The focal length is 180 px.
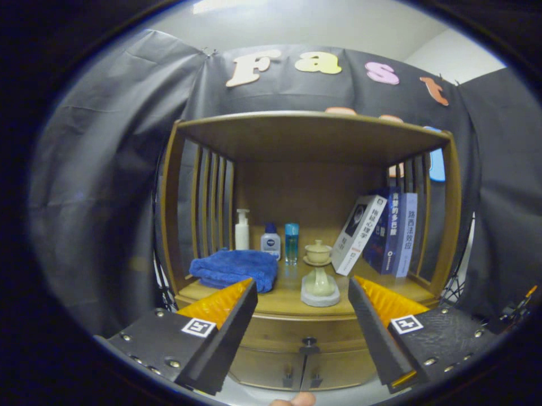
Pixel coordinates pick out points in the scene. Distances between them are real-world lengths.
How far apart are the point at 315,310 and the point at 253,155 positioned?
1.620 feet

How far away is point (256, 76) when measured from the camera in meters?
0.712

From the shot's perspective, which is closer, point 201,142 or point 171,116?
point 201,142

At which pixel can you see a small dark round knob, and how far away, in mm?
(309,341), 239 mm

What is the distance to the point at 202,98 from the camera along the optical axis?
715 mm

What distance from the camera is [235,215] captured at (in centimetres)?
63.8

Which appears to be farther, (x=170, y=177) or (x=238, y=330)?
(x=170, y=177)

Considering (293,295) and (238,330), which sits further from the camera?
(293,295)

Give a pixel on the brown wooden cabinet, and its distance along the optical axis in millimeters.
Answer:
(307, 225), 607 millimeters

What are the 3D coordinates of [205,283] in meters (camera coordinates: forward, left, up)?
(0.348, 0.149, -0.193)

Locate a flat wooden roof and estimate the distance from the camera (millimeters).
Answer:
[311,133], 352 millimeters

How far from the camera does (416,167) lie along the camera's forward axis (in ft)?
1.180

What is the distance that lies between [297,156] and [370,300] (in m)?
0.509

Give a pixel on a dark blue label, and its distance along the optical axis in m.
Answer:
(270,242), 0.553 m

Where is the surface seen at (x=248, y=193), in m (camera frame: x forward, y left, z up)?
(0.643, 0.079, 0.037)

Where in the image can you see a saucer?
(320, 264)

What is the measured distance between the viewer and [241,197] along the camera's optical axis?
647mm

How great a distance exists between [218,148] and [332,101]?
54.9 cm

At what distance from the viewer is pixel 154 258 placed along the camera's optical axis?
664mm

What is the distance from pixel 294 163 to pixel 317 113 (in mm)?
347

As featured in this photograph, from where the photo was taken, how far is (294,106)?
26.65 inches

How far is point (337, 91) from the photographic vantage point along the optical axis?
64.8 cm
